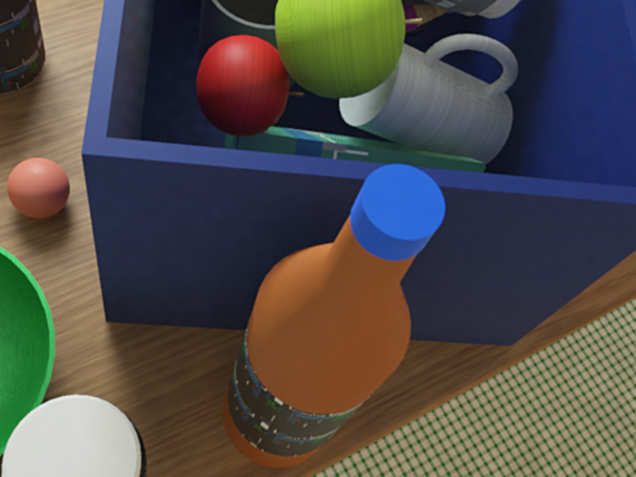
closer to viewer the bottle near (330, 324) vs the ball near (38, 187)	The bottle
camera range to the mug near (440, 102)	53.5 cm
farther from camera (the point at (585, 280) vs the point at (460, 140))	The point at (460, 140)
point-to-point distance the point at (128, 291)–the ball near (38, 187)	10.8 cm
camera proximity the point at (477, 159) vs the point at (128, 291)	The point at (128, 291)
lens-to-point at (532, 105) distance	56.5 cm
